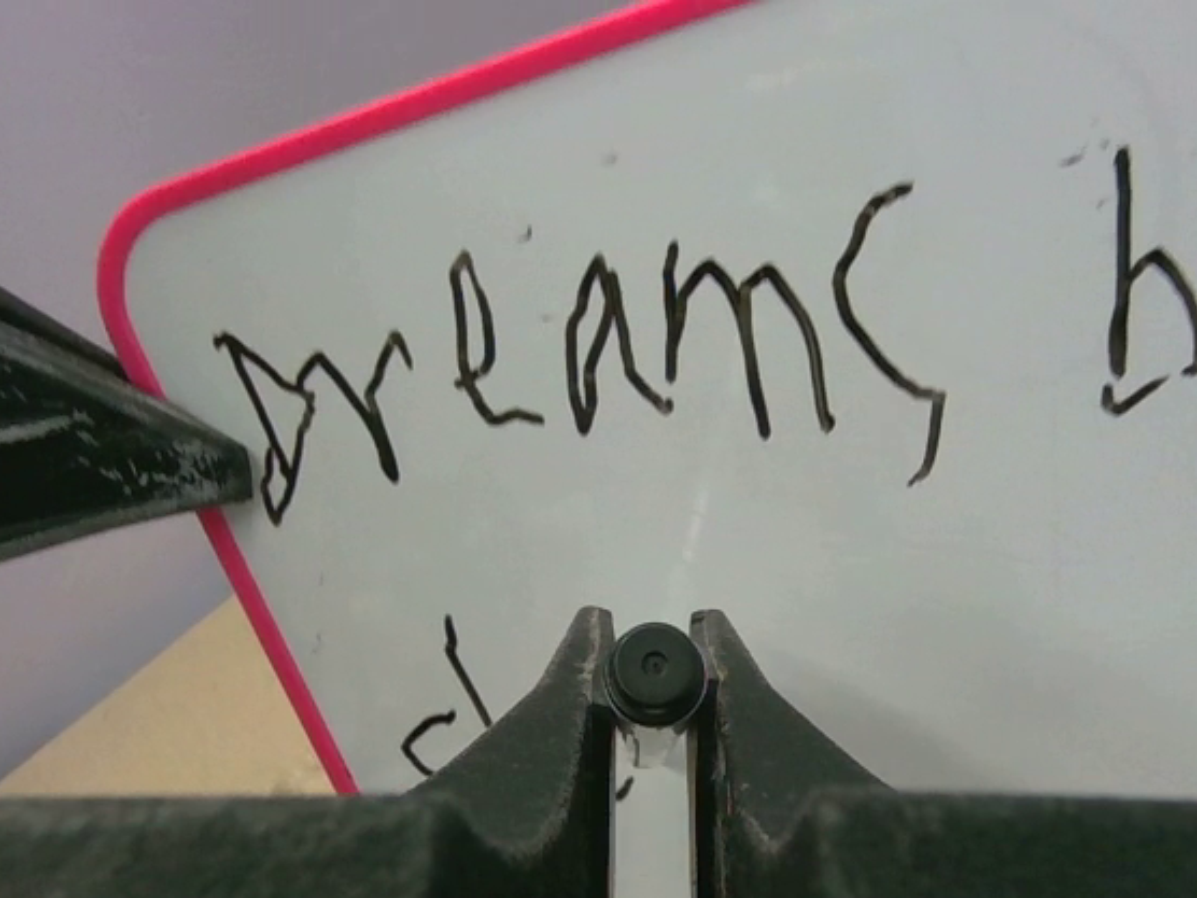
Would you mind estimating how wide the small black cap at pixel <657, 666> is in mm? Use a full sentence. -> For the small black cap at pixel <657, 666>, the width is 12 millimeters.
Of the whiteboard at pixel <1088, 472> and the small black cap at pixel <657, 666>, which sits deeper in the scene? Use a full sentence. -> Measured from the camera, the farther of the whiteboard at pixel <1088, 472> and the small black cap at pixel <657, 666> is the whiteboard.
Give me the direct distance from the whiteboard at pixel <1088, 472> to the small black cap at pixel <657, 666>. (in mm) Use a full sentence. -> The vector from the whiteboard at pixel <1088, 472> to the small black cap at pixel <657, 666> has a length of 111 millimeters.
